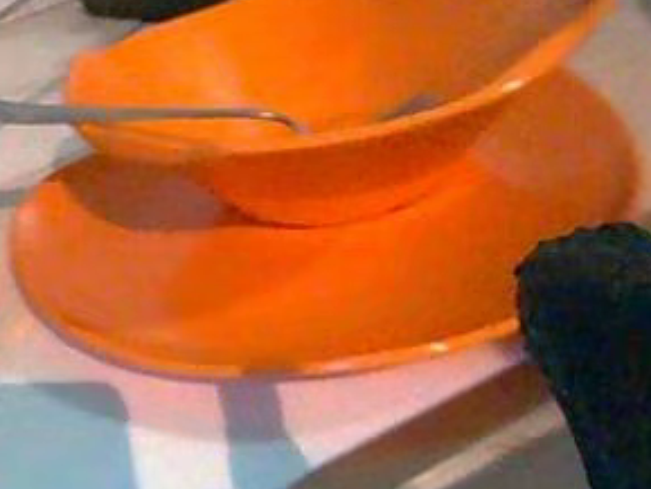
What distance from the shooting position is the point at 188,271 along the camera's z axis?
12.20 inches

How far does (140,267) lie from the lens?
0.318m

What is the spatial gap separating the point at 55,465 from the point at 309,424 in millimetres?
74

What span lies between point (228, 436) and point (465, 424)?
0.062 meters

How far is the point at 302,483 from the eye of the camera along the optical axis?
22.4cm

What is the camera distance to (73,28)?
666 millimetres

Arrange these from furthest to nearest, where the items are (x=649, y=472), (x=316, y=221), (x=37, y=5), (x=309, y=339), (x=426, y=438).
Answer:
(x=37, y=5) → (x=316, y=221) → (x=309, y=339) → (x=426, y=438) → (x=649, y=472)

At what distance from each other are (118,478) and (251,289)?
78 millimetres

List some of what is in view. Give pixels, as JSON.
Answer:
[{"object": "metal spoon", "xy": [113, 111]}]

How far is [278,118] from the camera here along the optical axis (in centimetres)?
35.0

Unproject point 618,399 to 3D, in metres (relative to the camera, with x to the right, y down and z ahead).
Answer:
(0.027, 0.014, 0.091)

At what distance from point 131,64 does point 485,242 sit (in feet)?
0.556

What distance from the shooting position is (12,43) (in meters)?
0.664

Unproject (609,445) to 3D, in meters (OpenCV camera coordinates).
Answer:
(0.027, 0.019, 0.093)

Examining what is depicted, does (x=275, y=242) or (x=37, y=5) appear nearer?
(x=275, y=242)

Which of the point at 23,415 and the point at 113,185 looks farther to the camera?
the point at 113,185

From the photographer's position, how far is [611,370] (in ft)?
0.300

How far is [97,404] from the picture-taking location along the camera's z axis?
271mm
